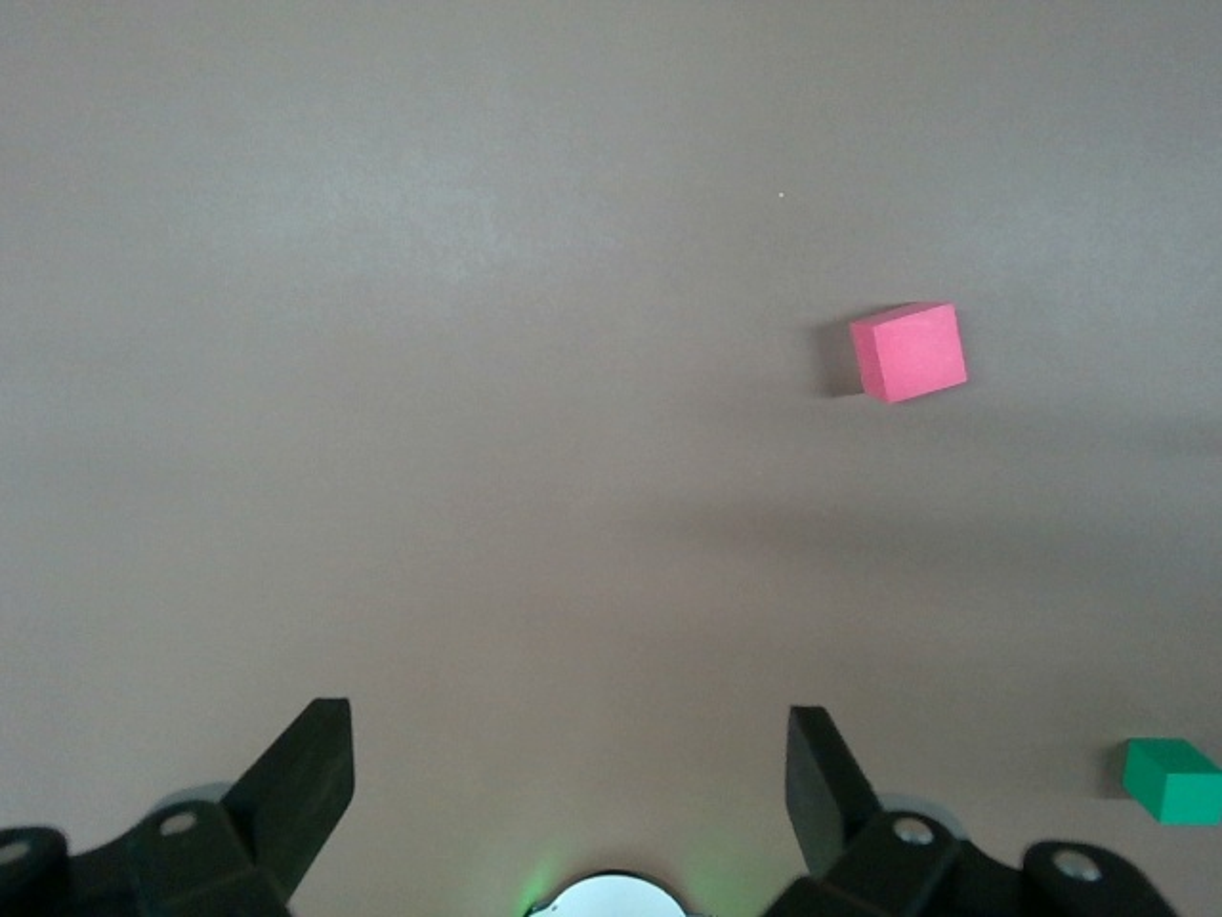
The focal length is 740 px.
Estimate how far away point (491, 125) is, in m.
0.569
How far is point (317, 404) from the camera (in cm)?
62.5
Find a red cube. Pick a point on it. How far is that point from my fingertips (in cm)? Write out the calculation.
Where the fingertips would meet: pixel (570, 746), depth ≈ 16.4 cm
Red cube: pixel (907, 354), depth ≈ 53.7 cm
Forward = object depth − fingertip depth = 53.7 − 16.4 = 37.3 cm
Right of the fingertips ≈ 22.2 cm
Down from the fingertips ≈ -14.4 cm
Total distance = √(forward² + right² + down²) = √(37.3² + 22.2² + (-14.4)²) = 45.7 cm
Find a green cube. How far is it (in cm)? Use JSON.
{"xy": [1169, 780], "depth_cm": 62.6}
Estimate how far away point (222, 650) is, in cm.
68.3
